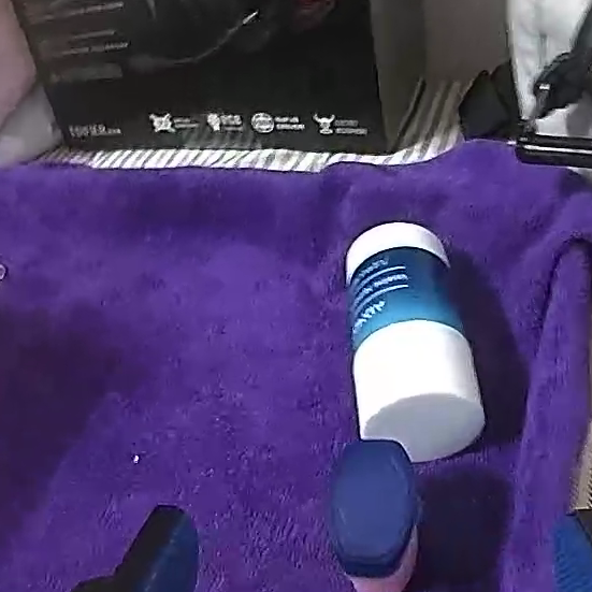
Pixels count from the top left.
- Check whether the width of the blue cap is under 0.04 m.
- yep
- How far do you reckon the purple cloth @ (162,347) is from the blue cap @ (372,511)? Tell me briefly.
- ~0.128 m
